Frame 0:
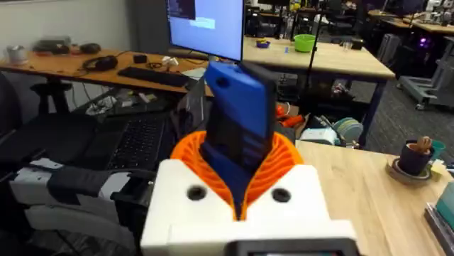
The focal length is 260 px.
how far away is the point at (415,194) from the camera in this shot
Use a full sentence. The camera sees the point at (415,194) at a depth of 2.4 feet.
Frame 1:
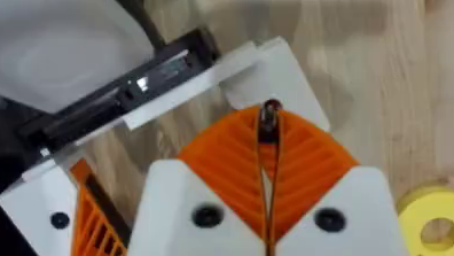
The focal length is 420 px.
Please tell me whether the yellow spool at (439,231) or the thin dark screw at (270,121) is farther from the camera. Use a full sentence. Of the yellow spool at (439,231) and the thin dark screw at (270,121), the one sitting further away is the yellow spool.
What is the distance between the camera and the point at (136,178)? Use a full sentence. In camera coordinates, the point at (136,178) has a depth of 1.4 feet.
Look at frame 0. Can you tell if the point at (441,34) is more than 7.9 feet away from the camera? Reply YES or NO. YES.
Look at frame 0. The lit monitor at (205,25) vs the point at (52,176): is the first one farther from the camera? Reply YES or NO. YES.
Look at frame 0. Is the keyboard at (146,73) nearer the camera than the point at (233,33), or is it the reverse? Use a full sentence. Of the keyboard at (146,73) and the point at (233,33), the shallower in depth is the point at (233,33).
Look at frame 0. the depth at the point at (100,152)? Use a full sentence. The z-distance from the camera to the point at (100,152) is 2.7 feet.
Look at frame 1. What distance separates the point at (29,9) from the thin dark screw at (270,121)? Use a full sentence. Between the point at (29,9) and the thin dark screw at (270,121), the distance is 0.3 feet.
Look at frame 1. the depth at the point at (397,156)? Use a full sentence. The point at (397,156) is at a depth of 1.3 feet.
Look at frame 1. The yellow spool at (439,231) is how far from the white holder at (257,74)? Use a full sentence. The segment joining the white holder at (257,74) and the yellow spool at (439,231) has a length of 1.0 feet.
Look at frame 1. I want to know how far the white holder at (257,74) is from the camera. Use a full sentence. The estimated depth of the white holder at (257,74) from the camera is 0.7 feet.
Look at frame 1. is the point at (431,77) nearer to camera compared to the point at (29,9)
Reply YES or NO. NO.
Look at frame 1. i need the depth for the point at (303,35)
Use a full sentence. Looking through the camera, the point at (303,35) is about 1.2 feet away.
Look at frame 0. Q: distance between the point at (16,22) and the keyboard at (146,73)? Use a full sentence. From the point at (16,22) to the keyboard at (146,73) it is 4.0 feet.
